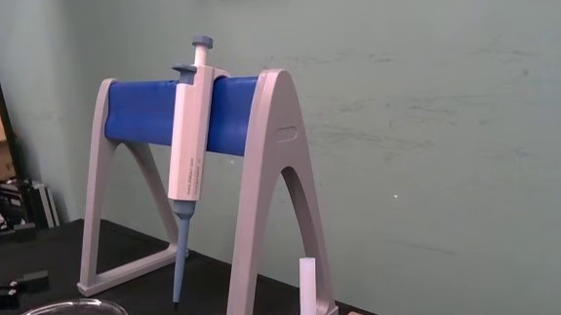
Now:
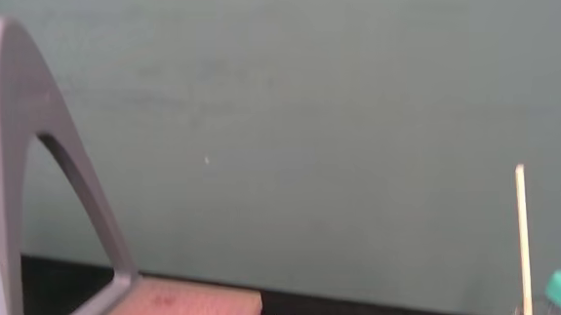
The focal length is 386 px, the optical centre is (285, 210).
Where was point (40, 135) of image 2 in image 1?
[284, 168]
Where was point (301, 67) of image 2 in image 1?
[521, 106]
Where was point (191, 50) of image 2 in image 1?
[397, 88]
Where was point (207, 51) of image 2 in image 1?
[413, 89]
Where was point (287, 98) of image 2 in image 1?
[498, 139]
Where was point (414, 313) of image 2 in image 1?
out of view
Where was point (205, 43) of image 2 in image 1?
[412, 81]
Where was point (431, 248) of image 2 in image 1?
out of view
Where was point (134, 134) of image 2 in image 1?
[329, 165]
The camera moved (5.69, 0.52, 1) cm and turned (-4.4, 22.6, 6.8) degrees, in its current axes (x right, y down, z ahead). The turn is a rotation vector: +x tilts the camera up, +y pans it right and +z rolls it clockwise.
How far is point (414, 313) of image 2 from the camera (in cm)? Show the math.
In image 1: out of view, so can't triangulate
Estimated depth ≈ 38.1 cm
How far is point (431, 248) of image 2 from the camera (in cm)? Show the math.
In image 1: out of view, so can't triangulate
Estimated depth ≈ 66.4 cm
